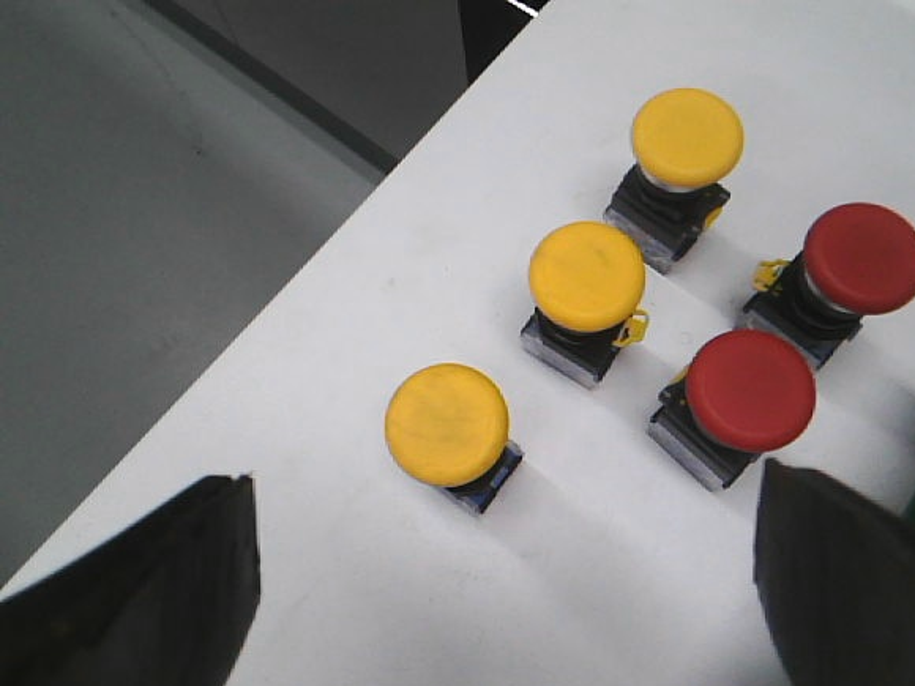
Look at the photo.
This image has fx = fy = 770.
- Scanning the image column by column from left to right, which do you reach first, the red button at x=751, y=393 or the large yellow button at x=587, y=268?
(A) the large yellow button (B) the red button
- A
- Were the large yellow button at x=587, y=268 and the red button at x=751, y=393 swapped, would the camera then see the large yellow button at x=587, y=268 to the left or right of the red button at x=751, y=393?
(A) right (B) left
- A
